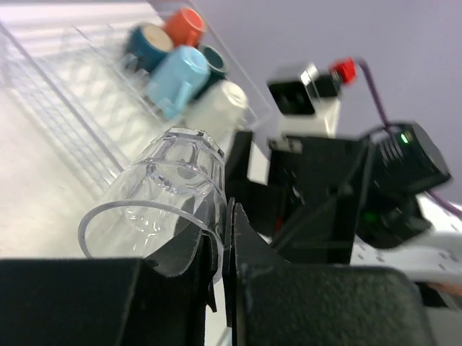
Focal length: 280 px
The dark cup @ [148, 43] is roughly 0.071 meters across.
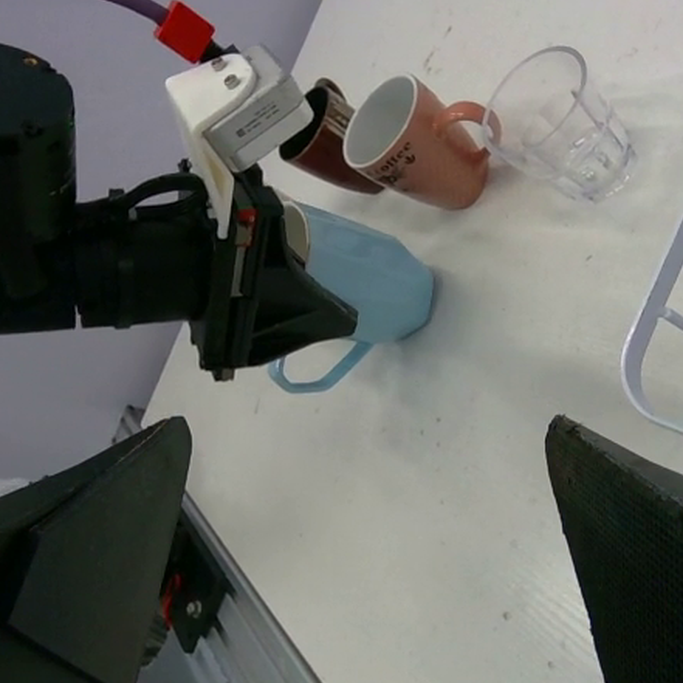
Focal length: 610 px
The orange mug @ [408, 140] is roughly 0.060 meters across.
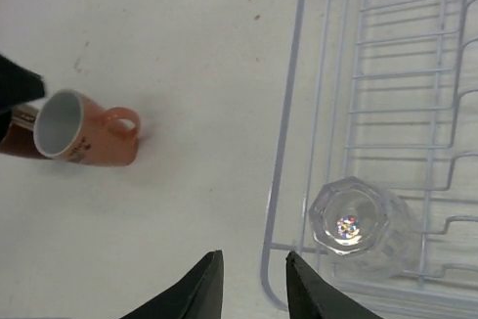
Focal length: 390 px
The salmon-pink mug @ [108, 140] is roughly 0.061 meters across.
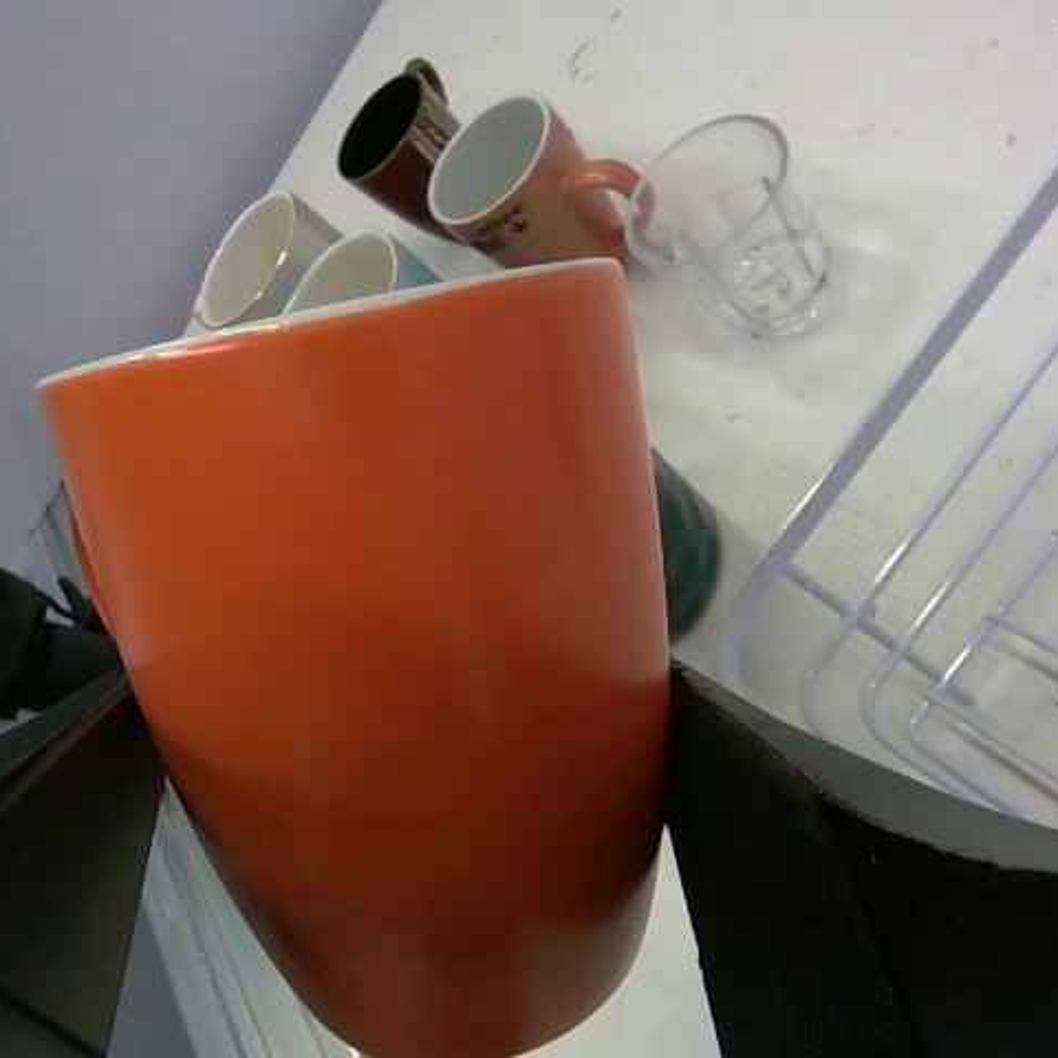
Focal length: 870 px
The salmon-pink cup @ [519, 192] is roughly 0.060 meters across.
